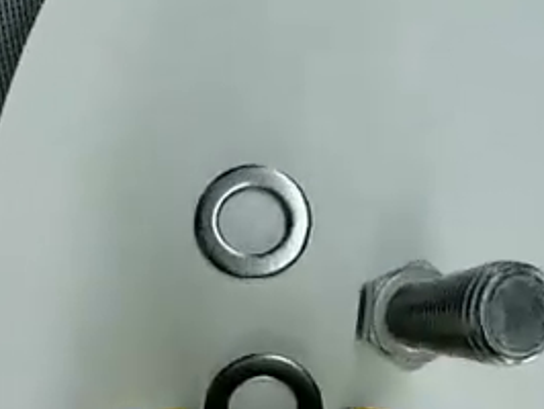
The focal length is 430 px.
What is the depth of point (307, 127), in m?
0.14
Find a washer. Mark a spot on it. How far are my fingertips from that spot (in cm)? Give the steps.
Where the fingertips would meet: at (289, 399), depth: about 12.8 cm
Washer: at (234, 262), depth: about 13.5 cm
Ahead = object depth - fingertip depth = 13.5 - 12.8 = 0.7 cm
Right of the fingertips: about -1.7 cm
Down from the fingertips: about -4.3 cm
Straight-line distance = sqrt(ahead^2 + right^2 + down^2) = sqrt(0.7^2 + (-1.7)^2 + (-4.3)^2) = 4.7 cm
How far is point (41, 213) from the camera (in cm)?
14.1
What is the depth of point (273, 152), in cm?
14.3
